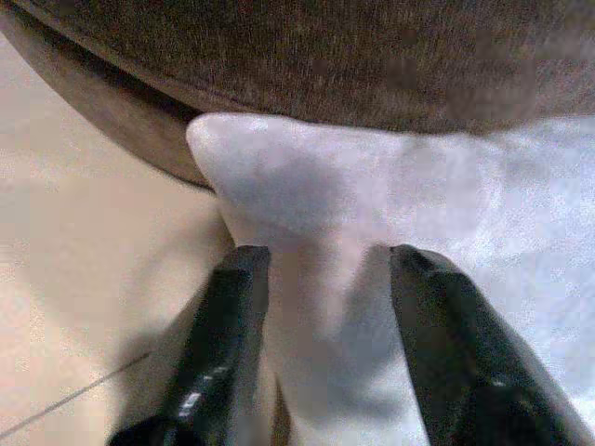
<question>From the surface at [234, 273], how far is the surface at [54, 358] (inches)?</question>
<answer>12.1 inches.</answer>
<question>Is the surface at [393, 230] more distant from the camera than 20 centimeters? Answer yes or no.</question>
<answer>No.</answer>
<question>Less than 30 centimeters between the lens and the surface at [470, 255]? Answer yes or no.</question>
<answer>Yes.</answer>
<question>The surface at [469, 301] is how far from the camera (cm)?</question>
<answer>7.1 centimeters.</answer>
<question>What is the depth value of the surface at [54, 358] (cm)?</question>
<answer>30.2 centimeters.</answer>
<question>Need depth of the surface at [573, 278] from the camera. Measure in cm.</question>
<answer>11.5 centimeters.</answer>
